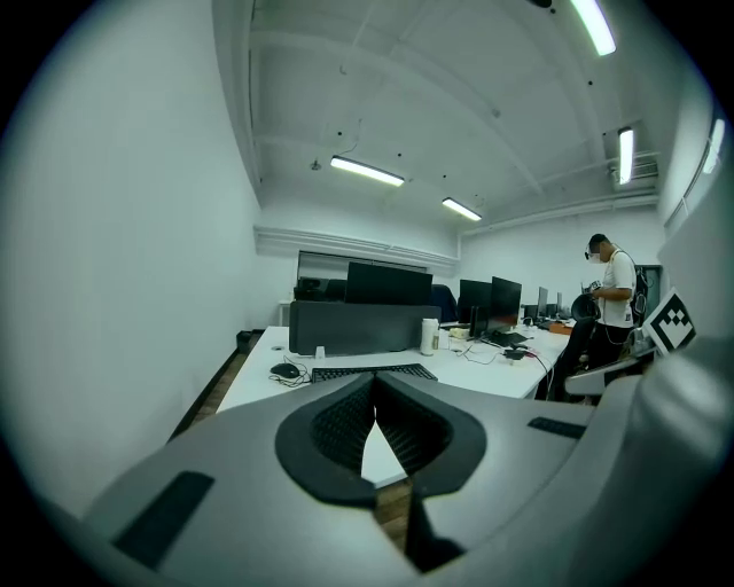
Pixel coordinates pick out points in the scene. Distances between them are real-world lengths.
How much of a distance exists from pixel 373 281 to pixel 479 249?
4.59 metres

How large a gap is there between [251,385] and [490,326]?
1.31m

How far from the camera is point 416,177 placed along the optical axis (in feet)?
10.48

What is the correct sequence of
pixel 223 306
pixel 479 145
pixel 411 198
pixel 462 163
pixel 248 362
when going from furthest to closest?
1. pixel 411 198
2. pixel 462 163
3. pixel 479 145
4. pixel 223 306
5. pixel 248 362

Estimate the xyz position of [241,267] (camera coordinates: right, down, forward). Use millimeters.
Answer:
(-1985, -320, 2320)

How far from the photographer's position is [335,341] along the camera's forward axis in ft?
2.50

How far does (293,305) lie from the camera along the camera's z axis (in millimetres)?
706

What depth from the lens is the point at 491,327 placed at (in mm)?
1024

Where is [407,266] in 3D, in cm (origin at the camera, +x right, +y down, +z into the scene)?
(101.2, -58.0, 451.0)

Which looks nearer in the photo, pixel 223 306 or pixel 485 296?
pixel 485 296

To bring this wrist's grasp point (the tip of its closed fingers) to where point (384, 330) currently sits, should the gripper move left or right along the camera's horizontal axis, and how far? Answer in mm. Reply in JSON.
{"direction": "right", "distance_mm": 69}

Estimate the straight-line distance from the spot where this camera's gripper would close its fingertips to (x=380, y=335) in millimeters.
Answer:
765

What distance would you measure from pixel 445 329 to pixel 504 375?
928mm

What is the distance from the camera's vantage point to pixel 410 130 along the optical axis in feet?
6.88

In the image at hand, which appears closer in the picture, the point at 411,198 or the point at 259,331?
the point at 259,331

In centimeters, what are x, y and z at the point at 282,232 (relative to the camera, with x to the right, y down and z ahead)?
(-168.2, -109.1, 306.6)

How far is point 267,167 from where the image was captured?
9.275 ft

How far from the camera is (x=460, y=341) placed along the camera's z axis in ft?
3.74

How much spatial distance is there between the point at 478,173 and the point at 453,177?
0.53 m

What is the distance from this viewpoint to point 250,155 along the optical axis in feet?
6.68

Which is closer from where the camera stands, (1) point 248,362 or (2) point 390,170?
(1) point 248,362

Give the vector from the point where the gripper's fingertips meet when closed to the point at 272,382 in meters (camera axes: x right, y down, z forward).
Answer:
(-0.322, 0.251, 0.367)

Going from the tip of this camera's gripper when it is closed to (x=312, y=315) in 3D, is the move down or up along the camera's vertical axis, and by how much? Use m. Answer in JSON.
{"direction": "down", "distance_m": 0.065}

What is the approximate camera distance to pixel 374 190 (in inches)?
146.36

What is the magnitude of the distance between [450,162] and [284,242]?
11.883 ft

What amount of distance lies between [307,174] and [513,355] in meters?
4.19

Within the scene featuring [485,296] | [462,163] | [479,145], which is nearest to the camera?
[485,296]
